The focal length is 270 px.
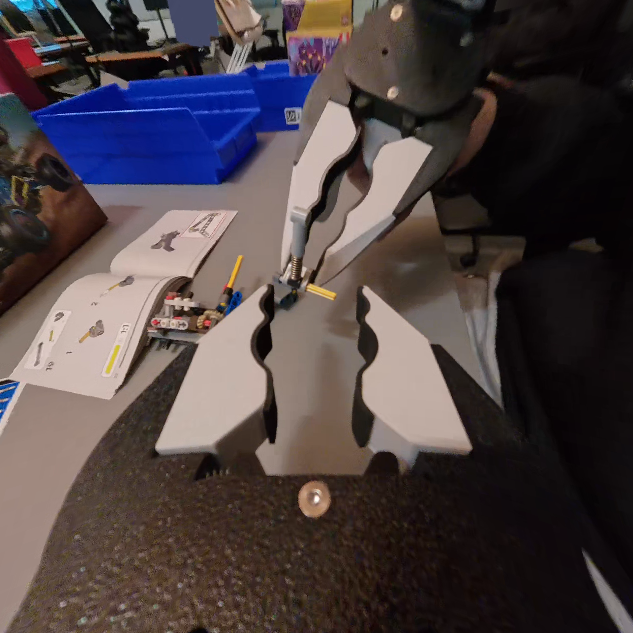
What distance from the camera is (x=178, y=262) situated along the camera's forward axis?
0.959 ft

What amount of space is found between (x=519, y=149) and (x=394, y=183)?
0.149m

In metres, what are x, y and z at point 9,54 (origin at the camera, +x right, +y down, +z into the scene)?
(-0.470, -0.400, 0.406)

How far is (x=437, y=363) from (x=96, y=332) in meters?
0.267

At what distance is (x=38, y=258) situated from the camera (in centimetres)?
29.5

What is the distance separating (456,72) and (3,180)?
0.402m

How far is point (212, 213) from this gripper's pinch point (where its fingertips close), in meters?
0.286

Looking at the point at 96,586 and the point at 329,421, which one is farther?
the point at 329,421

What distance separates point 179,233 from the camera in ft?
1.108

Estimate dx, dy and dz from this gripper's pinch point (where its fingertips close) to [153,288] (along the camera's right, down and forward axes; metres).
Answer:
(-0.148, -0.011, 0.088)

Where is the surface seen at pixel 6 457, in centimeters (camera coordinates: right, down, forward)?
(-21.1, 9.6, 18.1)

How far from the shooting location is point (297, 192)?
6.25 inches

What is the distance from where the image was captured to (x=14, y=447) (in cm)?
18.4

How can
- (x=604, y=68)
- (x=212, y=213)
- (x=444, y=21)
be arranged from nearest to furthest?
(x=444, y=21) → (x=212, y=213) → (x=604, y=68)

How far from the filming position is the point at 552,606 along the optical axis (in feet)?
0.127

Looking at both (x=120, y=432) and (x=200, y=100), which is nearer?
(x=120, y=432)

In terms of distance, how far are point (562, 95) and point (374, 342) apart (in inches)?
10.14

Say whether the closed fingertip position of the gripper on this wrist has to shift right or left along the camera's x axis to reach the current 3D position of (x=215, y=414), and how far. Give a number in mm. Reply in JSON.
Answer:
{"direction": "left", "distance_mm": 27}

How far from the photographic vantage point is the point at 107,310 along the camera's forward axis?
0.235 m

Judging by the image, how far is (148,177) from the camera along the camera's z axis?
438mm

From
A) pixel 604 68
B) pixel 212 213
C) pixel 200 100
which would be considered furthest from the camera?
pixel 604 68

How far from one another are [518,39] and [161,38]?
478.7cm

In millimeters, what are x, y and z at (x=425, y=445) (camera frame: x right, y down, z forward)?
(26, 31, 63)

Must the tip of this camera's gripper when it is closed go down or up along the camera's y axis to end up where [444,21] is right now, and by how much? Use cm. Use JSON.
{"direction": "up", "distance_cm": 13.8}

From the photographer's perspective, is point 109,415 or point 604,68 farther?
point 604,68

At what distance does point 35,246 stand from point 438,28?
0.410m

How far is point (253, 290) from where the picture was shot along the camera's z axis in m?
0.263
